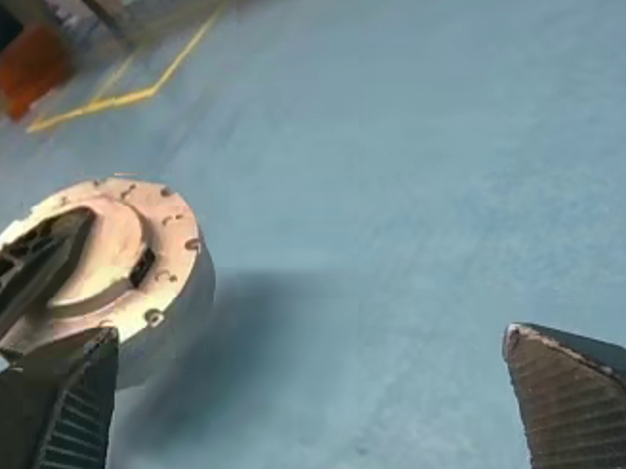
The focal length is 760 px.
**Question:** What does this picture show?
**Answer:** A wrist camera view of two dark ridged gripper jaws over a blue-grey surface, with a round, pale object with small holes around its rim on the left and yellow lines in the blurry background.

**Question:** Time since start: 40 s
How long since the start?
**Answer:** It has been 40 seconds since the start.

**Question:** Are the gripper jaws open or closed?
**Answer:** Open, spread wide apart.

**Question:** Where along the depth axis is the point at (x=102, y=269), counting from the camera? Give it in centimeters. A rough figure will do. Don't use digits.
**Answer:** Twenty-seven centimetres.

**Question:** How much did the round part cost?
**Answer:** Can't tell from the photo.

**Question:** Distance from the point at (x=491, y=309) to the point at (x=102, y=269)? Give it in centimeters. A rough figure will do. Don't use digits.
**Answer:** Thirteen centimetres.

